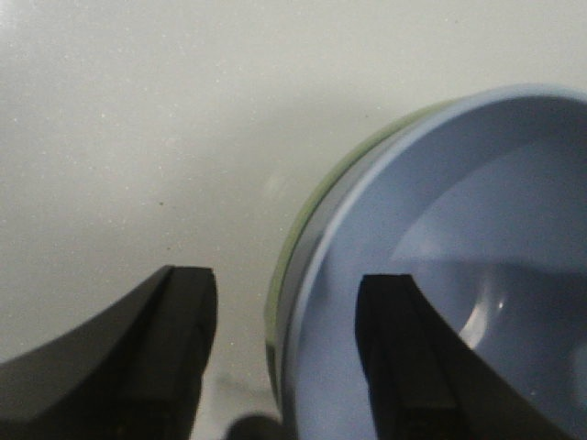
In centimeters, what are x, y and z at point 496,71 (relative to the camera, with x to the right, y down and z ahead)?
(8.3, -5.3, 18.6)

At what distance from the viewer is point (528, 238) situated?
158 mm

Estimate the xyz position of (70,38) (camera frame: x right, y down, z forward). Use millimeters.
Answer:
(-81, -58, 163)

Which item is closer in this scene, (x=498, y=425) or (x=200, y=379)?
(x=498, y=425)

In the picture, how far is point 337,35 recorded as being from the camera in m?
0.176

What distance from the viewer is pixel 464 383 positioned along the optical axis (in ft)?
0.249

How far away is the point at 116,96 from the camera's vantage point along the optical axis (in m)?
0.167

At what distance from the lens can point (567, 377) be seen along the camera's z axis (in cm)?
15.8

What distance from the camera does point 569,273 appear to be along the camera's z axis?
157mm

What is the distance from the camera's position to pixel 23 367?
0.234 feet

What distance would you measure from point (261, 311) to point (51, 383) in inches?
4.65

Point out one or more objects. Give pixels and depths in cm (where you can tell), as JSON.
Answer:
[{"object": "blue bowl", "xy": [485, 229], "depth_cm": 16.0}, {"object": "green bowl", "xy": [315, 206]}]

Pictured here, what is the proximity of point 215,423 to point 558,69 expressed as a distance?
20.4 centimetres

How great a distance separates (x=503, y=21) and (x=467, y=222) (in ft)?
0.289

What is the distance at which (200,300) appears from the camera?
9.9 centimetres

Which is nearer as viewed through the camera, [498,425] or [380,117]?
[498,425]

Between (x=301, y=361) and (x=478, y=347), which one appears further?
(x=478, y=347)

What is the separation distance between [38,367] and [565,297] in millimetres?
162
